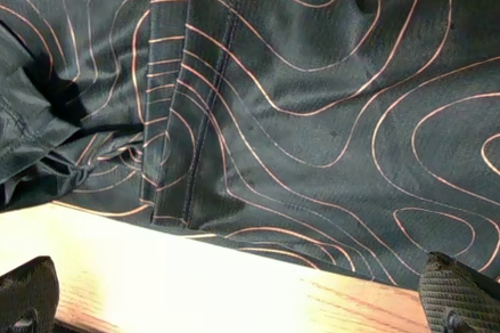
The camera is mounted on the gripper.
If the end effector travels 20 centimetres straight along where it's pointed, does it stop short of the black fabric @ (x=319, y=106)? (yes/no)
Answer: No.
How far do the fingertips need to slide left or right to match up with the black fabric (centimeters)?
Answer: Right 4.1 centimetres.
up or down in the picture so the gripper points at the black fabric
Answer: Up.
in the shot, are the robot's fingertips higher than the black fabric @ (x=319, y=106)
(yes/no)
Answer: No.
